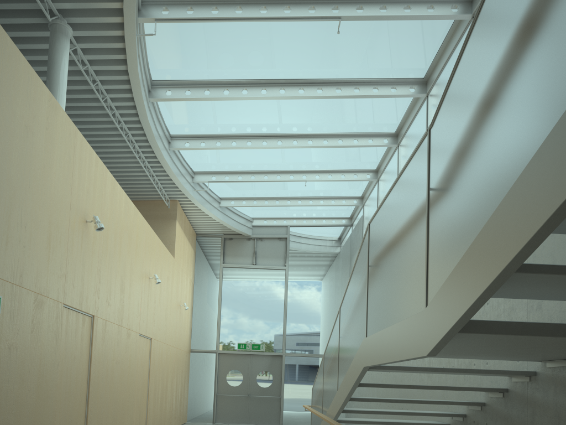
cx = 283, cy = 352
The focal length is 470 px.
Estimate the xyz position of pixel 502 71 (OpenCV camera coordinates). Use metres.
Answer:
(0.82, -1.05, 1.75)

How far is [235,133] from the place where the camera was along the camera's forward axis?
29.9ft

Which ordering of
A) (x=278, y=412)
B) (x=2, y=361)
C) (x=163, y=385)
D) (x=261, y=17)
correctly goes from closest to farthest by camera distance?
(x=2, y=361), (x=261, y=17), (x=163, y=385), (x=278, y=412)

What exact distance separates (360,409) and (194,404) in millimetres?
8983

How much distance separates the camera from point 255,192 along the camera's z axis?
1218cm

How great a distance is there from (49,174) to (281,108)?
486 cm

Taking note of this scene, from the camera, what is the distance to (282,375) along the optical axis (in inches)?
552

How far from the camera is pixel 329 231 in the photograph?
1439 cm

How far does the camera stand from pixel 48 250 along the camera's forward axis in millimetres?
4886

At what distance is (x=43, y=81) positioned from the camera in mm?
6605

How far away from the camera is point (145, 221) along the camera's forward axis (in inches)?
334

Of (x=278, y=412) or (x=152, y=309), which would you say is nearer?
(x=152, y=309)

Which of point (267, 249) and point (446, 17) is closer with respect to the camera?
point (446, 17)

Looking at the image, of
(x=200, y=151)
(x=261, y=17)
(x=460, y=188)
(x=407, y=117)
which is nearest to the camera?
(x=460, y=188)

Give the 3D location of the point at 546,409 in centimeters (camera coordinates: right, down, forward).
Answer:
(223, 47, 398)

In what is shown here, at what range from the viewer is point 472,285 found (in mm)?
1888

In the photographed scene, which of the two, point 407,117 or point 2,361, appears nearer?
point 2,361

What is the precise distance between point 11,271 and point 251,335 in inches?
394

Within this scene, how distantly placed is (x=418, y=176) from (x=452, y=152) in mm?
521

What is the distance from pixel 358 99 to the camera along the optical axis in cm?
807

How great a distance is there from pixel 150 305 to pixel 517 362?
673 cm

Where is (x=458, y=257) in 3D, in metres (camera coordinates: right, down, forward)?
(0.78, -0.43, 2.09)

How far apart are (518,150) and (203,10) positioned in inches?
227
